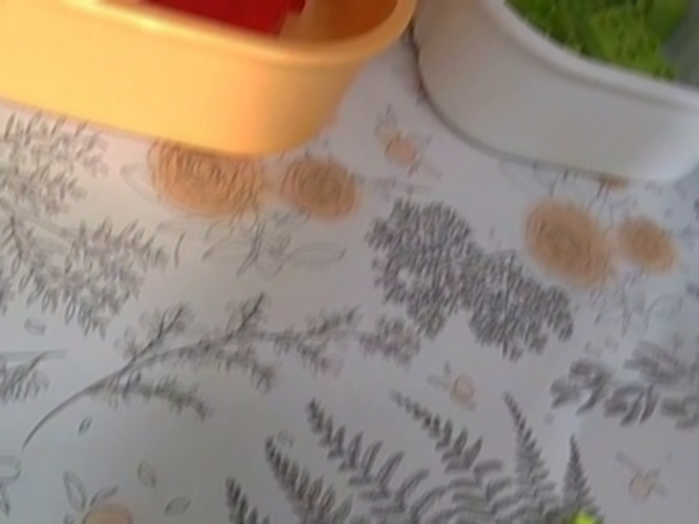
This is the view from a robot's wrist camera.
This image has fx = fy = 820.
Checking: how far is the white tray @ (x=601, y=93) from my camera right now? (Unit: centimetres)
~30.6 cm

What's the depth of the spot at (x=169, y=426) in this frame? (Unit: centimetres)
~23.7 cm

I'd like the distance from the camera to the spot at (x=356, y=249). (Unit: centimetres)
~29.7 cm

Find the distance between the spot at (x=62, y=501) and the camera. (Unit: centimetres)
~21.5 cm

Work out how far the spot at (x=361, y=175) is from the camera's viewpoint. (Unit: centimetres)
~31.7 cm

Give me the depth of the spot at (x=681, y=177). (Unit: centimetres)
~36.7 cm

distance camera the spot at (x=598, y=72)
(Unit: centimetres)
~29.2 cm

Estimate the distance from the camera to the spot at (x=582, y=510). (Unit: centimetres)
~26.8 cm

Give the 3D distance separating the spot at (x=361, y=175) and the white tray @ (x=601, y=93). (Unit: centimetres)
~9.3 cm

